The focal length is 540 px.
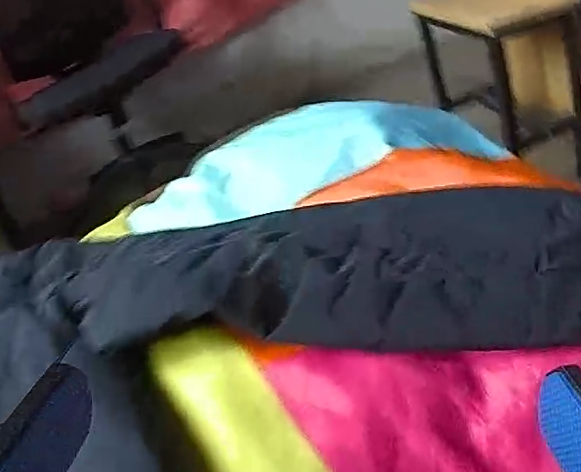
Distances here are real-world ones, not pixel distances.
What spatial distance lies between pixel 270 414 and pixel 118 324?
121mm

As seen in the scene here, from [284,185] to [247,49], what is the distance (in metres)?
1.516

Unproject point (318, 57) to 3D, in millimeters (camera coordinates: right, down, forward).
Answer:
(102, -674, 1948)

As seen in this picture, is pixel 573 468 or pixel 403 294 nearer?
pixel 573 468

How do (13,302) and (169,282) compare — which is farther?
(13,302)

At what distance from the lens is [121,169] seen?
1.585 metres

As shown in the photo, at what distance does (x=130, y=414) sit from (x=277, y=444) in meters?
0.092

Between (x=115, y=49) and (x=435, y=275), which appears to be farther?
(x=115, y=49)

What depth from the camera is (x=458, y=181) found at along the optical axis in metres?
0.413

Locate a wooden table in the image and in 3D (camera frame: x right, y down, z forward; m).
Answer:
(505, 21), at (0.401, -0.402, 0.888)

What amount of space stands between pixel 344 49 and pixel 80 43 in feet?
3.226

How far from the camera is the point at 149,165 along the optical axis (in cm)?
161.7

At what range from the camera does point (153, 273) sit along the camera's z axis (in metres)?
0.356

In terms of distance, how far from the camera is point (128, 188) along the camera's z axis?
1724 millimetres

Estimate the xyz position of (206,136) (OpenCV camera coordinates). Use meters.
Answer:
(-0.319, -0.374, 1.976)

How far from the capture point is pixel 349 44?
1.955 meters

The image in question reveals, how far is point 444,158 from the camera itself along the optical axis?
1.456 ft

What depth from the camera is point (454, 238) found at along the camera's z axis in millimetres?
306
